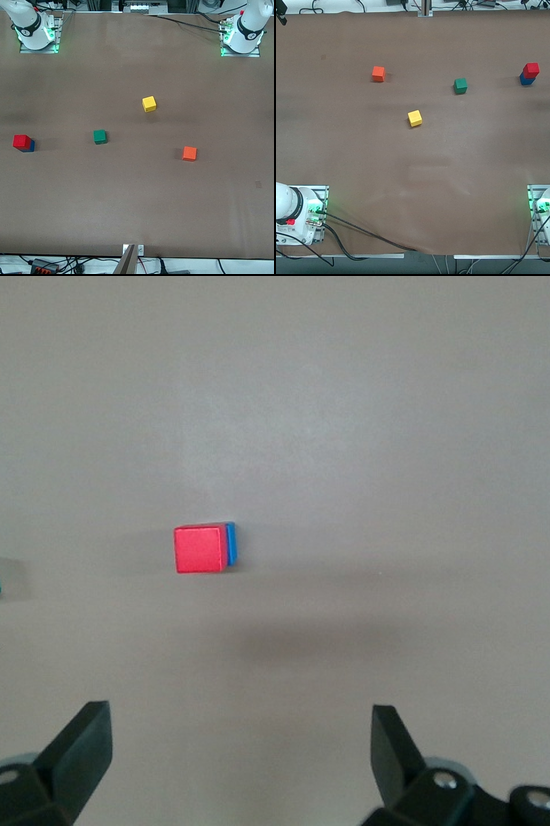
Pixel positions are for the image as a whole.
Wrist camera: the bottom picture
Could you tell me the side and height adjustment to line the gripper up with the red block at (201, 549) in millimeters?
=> 64 mm to the left, 28 mm up
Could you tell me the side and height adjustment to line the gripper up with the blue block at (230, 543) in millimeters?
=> 37 mm to the left, 28 mm up
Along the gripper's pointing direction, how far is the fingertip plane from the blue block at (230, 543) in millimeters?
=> 368 mm
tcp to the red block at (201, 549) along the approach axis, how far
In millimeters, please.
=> 314 mm
